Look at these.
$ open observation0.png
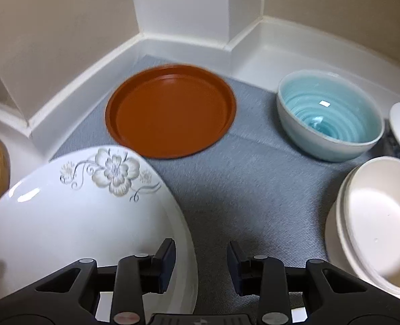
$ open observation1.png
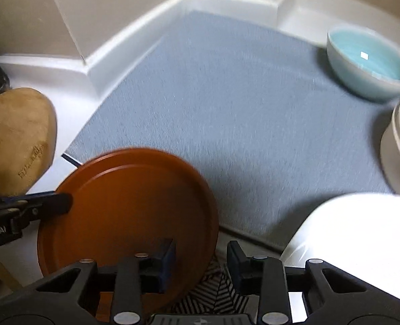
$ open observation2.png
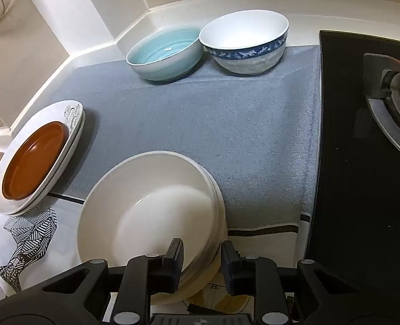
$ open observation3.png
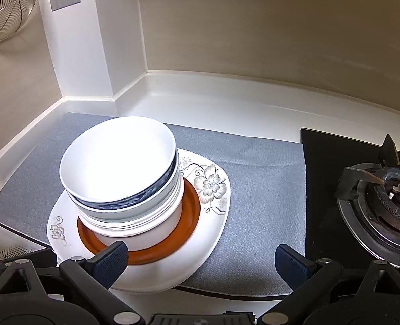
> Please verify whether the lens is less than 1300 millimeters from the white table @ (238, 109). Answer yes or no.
yes
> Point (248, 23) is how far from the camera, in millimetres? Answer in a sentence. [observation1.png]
Along the camera's viewing axis, point (248, 23) is 327 millimeters out.
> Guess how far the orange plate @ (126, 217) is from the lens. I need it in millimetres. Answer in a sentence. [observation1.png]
The camera sees the orange plate @ (126, 217) at a depth of 180 millimeters.
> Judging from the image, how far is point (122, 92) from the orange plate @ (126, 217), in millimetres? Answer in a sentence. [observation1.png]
A string stretched from point (122, 92) to the orange plate @ (126, 217) would measure 160 millimeters.
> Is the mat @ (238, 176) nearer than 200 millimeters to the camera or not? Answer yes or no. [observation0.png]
no
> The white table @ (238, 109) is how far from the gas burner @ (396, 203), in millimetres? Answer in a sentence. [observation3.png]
The distance from the gas burner @ (396, 203) to the white table @ (238, 109) is 357 millimeters.
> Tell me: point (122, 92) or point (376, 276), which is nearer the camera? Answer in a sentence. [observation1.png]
Out of point (122, 92) and point (376, 276), closest to the camera is point (376, 276).
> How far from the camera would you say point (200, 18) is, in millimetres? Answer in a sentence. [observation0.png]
The camera's distance to point (200, 18) comes out to 299 millimeters.
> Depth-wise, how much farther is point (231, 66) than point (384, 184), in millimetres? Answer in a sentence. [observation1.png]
The depth of point (231, 66) exceeds that of point (384, 184) by 95 millimeters.
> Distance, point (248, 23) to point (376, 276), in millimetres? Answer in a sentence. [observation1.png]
Between point (248, 23) and point (376, 276), the distance is 349 millimeters.
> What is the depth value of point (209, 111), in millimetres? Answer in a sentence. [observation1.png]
Point (209, 111) is at a depth of 251 millimeters.
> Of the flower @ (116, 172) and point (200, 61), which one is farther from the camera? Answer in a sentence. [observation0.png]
Of point (200, 61) and the flower @ (116, 172), the more remote from the camera is point (200, 61).
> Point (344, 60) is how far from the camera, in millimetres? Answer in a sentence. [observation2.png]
The camera's distance to point (344, 60) comes out to 281 millimeters.
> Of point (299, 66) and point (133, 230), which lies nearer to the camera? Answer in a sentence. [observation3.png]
Out of point (299, 66) and point (133, 230), closest to the camera is point (133, 230).
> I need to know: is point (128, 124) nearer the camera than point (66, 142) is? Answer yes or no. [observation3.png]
yes
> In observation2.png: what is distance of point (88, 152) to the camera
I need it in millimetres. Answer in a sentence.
Along the camera's viewing axis, point (88, 152) is 328 millimeters out.
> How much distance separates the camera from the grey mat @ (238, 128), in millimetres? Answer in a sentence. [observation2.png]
The camera's distance to the grey mat @ (238, 128) comes out to 260 millimeters.
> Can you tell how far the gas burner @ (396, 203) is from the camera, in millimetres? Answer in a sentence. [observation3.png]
Along the camera's viewing axis, the gas burner @ (396, 203) is 263 millimeters out.
